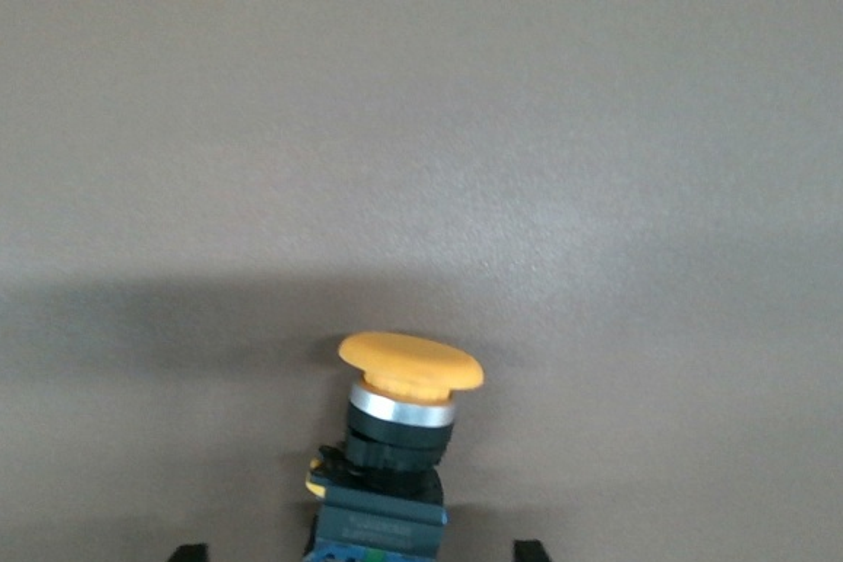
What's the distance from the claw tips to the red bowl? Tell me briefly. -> I can't see the red bowl here.
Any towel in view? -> No.
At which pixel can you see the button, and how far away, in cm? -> 383,481, 14.8 cm
